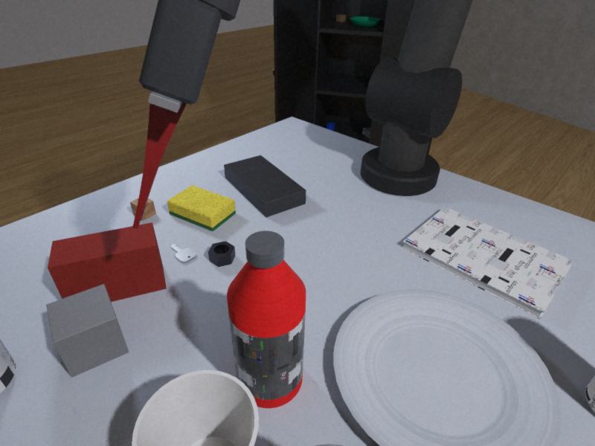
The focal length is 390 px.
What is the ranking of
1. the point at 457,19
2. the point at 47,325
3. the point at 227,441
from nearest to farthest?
the point at 227,441 → the point at 47,325 → the point at 457,19

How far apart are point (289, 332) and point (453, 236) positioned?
14.09 inches

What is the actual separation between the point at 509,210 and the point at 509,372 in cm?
34.3

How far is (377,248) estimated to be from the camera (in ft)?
1.885

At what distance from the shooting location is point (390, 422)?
1.166 feet

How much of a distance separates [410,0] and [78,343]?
1544mm

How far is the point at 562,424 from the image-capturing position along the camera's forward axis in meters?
0.368

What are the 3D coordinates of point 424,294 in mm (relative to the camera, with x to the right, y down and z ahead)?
(154, 87, 478)

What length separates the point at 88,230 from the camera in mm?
598

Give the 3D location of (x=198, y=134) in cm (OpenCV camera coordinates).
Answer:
(-64.2, -57.4, 256.2)

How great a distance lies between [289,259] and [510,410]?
30.6 centimetres

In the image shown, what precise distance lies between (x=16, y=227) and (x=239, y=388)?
49.7 centimetres

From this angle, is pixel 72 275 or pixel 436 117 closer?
pixel 72 275

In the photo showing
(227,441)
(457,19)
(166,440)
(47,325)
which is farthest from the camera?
(457,19)

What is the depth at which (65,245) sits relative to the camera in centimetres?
45.7

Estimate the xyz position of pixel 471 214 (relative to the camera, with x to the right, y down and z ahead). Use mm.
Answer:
(288, -14, 652)

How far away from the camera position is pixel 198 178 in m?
0.733

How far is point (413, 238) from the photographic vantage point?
1.888 feet

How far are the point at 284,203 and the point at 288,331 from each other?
342mm

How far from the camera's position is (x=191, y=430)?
13.27 inches

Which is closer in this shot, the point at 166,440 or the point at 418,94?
the point at 166,440

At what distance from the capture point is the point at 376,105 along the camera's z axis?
653 millimetres

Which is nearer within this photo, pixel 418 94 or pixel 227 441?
pixel 227 441
